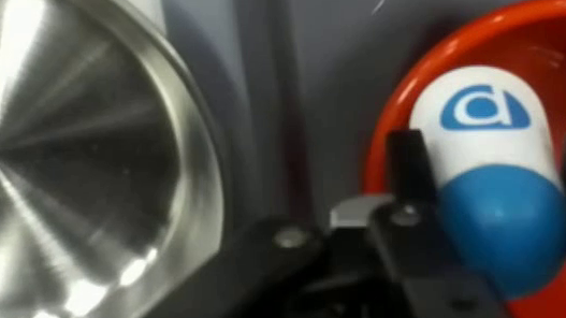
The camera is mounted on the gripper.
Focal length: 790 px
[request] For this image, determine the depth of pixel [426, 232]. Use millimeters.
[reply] Approximately 123mm
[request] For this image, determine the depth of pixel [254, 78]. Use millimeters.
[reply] Approximately 195mm
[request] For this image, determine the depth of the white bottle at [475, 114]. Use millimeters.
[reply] Approximately 168mm
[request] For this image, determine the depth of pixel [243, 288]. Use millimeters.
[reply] Approximately 110mm
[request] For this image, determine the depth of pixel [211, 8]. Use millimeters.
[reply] Approximately 176mm
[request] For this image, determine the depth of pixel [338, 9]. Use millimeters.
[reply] Approximately 250mm
